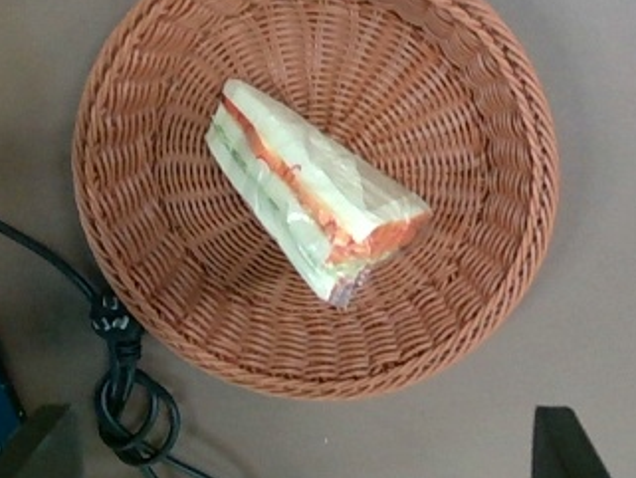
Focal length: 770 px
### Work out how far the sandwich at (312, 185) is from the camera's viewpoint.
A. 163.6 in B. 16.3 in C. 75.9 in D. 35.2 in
B

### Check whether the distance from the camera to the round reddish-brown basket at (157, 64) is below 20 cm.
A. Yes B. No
B

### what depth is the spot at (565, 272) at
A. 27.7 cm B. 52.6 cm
B

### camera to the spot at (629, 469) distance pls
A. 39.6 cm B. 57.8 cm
B

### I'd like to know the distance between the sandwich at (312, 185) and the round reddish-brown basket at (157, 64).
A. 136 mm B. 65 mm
A

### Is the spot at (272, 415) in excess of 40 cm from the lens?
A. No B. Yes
B

